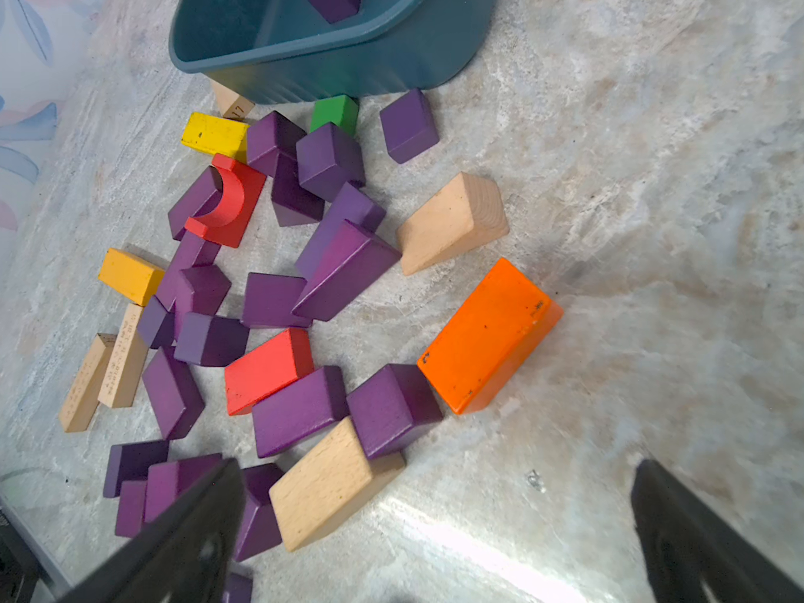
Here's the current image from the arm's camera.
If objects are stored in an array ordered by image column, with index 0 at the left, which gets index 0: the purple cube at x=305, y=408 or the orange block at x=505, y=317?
the purple cube
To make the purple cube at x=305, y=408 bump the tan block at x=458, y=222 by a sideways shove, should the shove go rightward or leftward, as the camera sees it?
rightward
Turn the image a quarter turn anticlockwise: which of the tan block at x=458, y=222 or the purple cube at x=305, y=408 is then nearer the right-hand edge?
the purple cube
